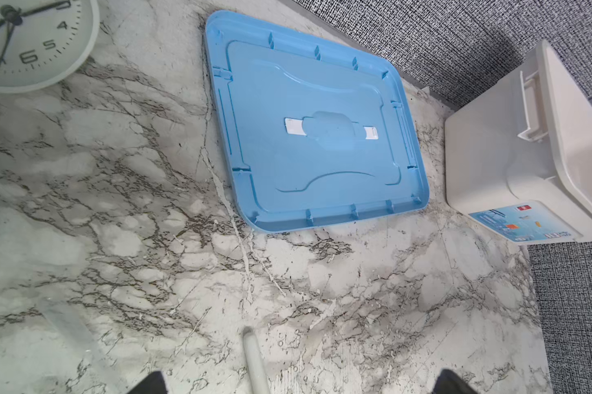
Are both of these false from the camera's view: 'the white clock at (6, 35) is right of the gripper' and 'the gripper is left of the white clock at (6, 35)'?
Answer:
yes
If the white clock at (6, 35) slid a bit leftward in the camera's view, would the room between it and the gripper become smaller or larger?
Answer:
larger
